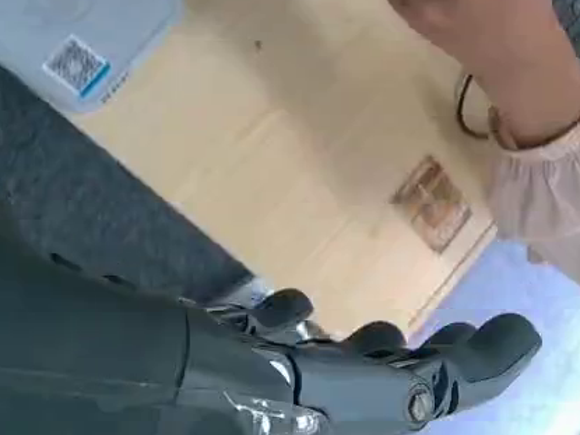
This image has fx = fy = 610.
What does the card measure across? Give it in inches.
2.2 inches
